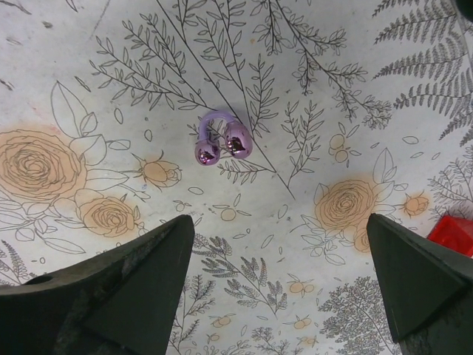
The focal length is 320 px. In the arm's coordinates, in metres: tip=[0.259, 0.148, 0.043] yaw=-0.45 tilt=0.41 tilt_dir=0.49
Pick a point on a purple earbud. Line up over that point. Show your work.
Purple earbud: at (238, 138)
Spot straight below the gripper: (262, 176)
Gap right in the image ≈ -0.013 m
Gap up in the image ≈ 0.028 m
Image right, in the arm's axes = (cos(yaw), sin(yaw)) = (cos(-0.45), sin(-0.45)) = (0.900, -0.435)
Image up, in the arm's axes = (-sin(yaw), cos(yaw)) = (0.435, 0.900)
Move = gap right * image right + gap up * image up = -0.013 * (0.900, -0.435) + 0.028 * (0.435, 0.900) = (0.000, 0.031) m
New position = tip + move = (0.259, 0.148) + (0.000, 0.031) = (0.259, 0.179) m
Length of the move = sqrt(0.000^2 + 0.031^2) = 0.031 m
Lined up before moving (within 0.02 m)? 0.031 >= 0.02, so no
